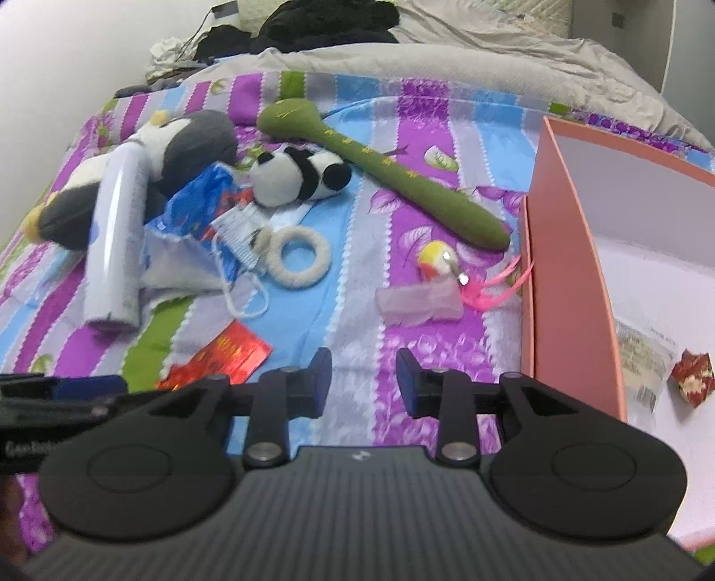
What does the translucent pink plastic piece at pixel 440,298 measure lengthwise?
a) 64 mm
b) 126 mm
a)
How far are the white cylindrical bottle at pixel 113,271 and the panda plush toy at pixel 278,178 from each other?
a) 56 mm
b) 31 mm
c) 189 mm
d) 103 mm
c)
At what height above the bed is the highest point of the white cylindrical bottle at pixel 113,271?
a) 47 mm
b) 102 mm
b)
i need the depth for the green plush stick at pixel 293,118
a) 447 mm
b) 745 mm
a)
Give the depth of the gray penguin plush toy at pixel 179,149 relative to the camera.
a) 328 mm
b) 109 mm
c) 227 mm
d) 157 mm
a)
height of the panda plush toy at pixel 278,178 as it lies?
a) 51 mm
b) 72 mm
a)
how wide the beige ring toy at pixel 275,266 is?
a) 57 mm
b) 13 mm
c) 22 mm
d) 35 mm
a)
